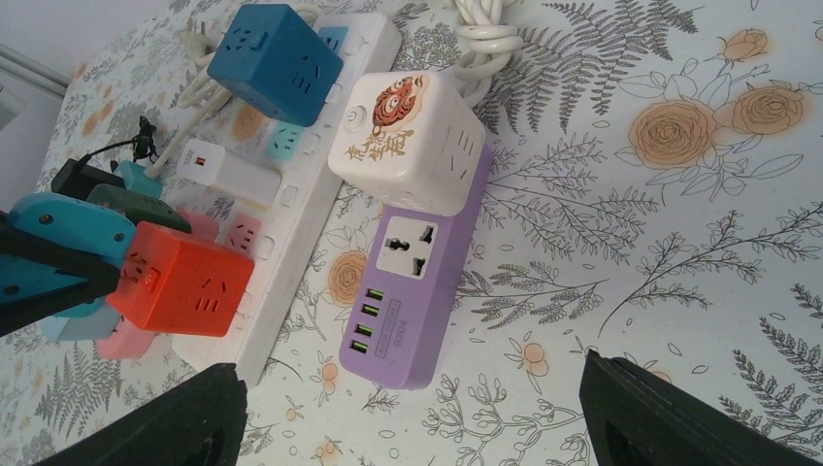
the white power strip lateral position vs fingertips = Left 0.094 meters.
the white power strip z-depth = 0.298 meters.
